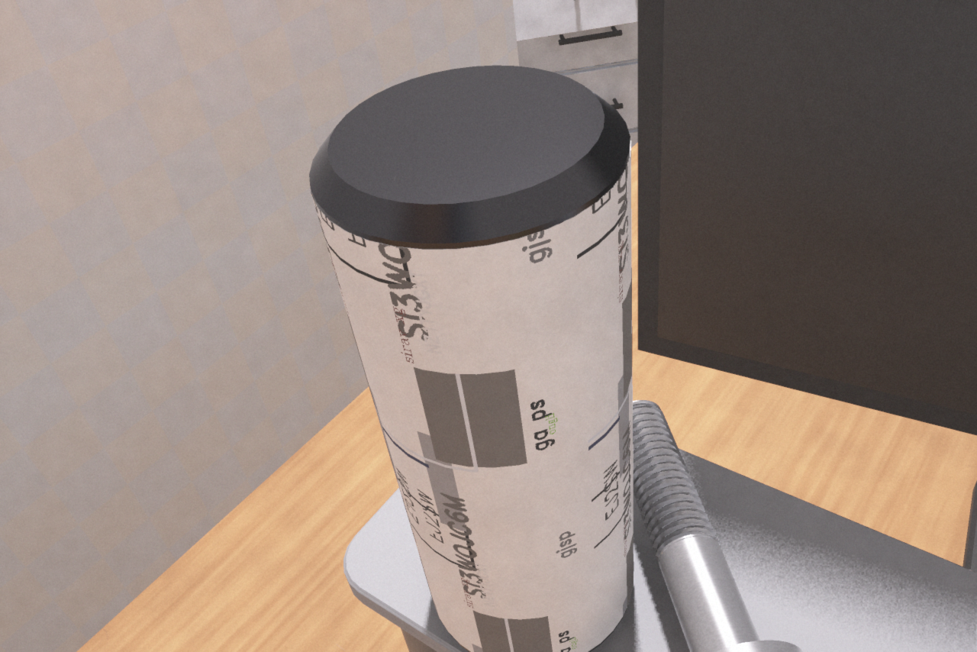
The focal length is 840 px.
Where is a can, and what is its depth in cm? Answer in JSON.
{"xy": [496, 340], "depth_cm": 13.2}
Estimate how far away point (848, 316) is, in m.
0.309
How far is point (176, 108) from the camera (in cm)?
64.2
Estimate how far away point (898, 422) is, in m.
0.455
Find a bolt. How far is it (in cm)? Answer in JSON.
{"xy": [688, 543], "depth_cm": 20.1}
